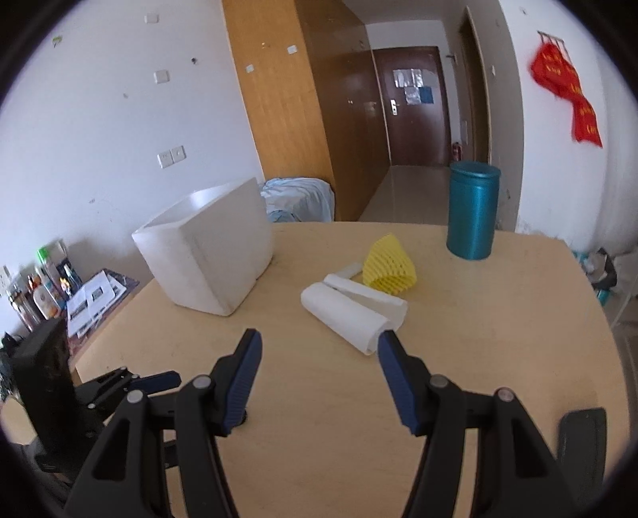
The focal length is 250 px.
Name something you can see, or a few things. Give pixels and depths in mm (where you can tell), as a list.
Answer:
- white foam roll (347, 319): 259 mm
- yellow foam net (390, 268)
- white foam box (211, 259): 307 mm
- teal canister (473, 211): 299 mm

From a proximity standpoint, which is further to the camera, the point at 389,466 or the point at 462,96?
the point at 462,96

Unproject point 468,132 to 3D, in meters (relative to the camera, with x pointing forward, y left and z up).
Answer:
(2.227, -1.829, 1.701)

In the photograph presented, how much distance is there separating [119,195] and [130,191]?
0.223ft

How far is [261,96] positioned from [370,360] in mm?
1798

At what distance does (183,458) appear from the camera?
40mm

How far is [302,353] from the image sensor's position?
0.272 m

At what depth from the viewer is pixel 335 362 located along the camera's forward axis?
254 millimetres

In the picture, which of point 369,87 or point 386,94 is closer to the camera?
point 369,87

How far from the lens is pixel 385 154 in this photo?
10.470ft

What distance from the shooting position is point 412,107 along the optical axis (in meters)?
2.865

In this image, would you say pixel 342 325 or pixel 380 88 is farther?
pixel 380 88

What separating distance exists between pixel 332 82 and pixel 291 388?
1.958m

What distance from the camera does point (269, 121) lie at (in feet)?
4.864

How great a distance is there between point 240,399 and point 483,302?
0.310m

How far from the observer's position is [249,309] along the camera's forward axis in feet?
1.154

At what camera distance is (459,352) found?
0.224 meters

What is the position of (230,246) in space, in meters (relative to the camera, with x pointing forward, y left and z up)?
(0.339, 0.130, 0.036)
